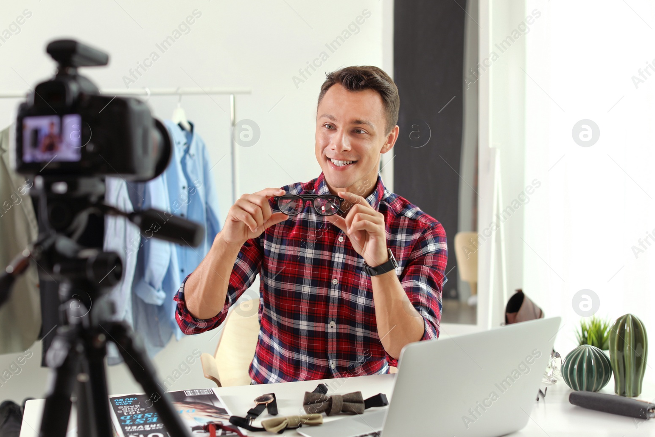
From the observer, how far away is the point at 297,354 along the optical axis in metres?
1.51

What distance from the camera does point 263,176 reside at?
9.38ft

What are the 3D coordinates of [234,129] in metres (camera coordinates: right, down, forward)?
(-0.47, -0.45, 2.69)

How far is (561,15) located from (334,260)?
1.53 meters

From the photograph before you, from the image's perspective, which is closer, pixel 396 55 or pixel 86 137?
pixel 86 137

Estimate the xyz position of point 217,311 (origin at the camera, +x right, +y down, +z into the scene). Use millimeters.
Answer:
(-291, 247, 1414)

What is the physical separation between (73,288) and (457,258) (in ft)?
7.91

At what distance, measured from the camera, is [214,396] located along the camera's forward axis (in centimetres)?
115

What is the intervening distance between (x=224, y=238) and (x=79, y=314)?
0.77m

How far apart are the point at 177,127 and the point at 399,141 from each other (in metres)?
1.10

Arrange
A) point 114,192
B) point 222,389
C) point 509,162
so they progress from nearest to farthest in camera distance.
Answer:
1. point 222,389
2. point 114,192
3. point 509,162

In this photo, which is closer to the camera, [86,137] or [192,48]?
[86,137]

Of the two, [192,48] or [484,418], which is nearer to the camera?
[484,418]

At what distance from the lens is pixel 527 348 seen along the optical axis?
0.95m

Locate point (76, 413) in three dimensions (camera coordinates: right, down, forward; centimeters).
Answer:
(-26, 21, 56)

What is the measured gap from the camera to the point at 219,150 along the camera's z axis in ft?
9.04

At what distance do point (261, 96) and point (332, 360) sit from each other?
68.0 inches

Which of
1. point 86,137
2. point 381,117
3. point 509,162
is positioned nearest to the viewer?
point 86,137

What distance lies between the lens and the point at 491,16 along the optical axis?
2564 millimetres

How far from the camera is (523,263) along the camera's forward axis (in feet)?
8.51

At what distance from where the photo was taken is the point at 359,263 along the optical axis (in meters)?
1.51

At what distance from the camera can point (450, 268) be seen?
9.11 ft

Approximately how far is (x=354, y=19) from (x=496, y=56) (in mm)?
787
